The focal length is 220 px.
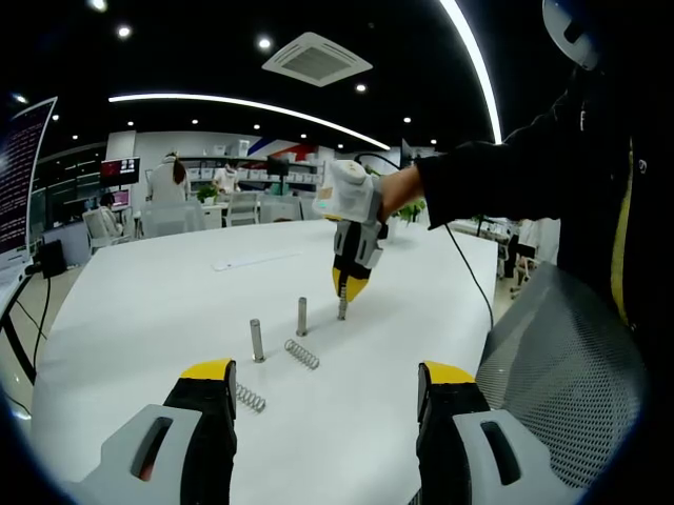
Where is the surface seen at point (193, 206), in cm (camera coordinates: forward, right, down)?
(125.1, -93.4, -36.3)

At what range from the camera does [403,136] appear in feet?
16.353

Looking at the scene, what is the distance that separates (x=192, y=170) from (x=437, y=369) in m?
5.607

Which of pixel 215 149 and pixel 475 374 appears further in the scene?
pixel 215 149

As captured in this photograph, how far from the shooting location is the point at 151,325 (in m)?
0.262

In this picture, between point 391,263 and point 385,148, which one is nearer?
point 391,263

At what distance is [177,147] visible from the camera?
3.864 m

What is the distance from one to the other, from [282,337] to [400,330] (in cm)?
18.6

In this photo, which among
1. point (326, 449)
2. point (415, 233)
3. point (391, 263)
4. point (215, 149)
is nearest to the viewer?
point (326, 449)

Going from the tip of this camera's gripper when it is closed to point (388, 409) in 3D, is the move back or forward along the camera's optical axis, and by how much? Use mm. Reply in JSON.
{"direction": "forward", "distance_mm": 75}

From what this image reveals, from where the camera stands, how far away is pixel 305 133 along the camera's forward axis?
5.675 meters

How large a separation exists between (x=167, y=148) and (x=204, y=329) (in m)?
5.756

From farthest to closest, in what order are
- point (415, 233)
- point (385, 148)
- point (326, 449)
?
point (385, 148)
point (415, 233)
point (326, 449)

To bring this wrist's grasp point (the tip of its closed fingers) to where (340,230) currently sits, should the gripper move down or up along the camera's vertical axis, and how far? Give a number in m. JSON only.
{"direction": "up", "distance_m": 0.106}

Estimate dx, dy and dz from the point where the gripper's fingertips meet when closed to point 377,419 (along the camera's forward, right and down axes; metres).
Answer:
(0.063, 0.041, 0.099)

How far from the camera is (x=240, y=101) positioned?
9.203ft

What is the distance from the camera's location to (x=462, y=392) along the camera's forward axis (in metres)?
0.071

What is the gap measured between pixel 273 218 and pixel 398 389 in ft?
9.018

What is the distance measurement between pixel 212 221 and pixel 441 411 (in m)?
2.972

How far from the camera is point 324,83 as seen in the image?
7.196 ft

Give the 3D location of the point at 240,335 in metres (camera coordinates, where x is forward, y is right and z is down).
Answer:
(0.294, -0.135, 0.108)

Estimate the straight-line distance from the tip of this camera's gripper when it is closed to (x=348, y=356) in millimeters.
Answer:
176

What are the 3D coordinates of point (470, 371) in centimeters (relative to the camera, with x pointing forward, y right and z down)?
(23.6, 18.8, 15.2)

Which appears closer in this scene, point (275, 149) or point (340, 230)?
point (340, 230)

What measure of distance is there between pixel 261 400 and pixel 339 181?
0.843 feet

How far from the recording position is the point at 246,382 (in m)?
0.212

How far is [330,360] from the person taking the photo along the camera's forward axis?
0.266 metres
